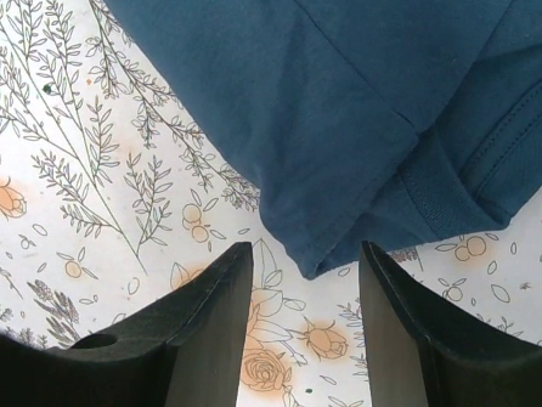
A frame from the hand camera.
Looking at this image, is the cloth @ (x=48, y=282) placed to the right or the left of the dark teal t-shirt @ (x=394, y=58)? Left
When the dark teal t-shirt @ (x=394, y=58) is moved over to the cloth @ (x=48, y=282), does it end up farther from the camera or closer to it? Farther
